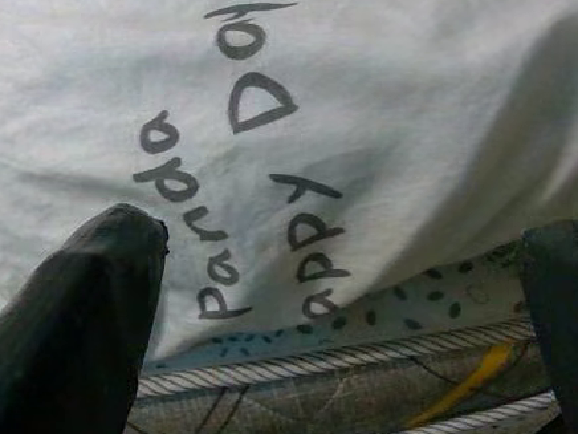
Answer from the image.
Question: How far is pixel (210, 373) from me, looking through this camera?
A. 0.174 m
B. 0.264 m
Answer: B

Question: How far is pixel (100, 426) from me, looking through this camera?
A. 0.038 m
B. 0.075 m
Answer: B

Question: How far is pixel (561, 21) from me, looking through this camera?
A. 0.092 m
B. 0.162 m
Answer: B

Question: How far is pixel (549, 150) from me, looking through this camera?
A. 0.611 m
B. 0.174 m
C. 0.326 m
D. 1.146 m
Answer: B

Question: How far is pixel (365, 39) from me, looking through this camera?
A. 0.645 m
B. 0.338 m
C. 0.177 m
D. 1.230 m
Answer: C

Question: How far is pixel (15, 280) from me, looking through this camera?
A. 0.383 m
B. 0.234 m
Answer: B

